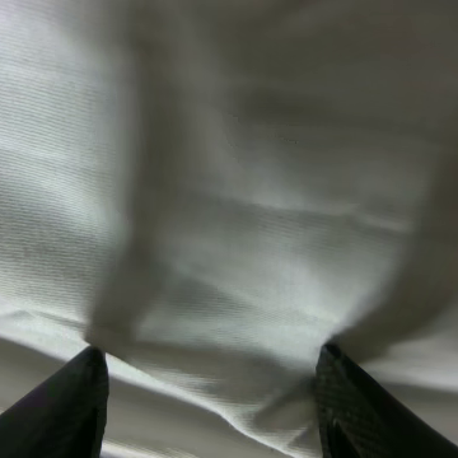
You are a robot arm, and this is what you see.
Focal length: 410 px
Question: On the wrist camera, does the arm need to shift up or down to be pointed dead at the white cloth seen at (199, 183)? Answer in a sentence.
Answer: The answer is up.

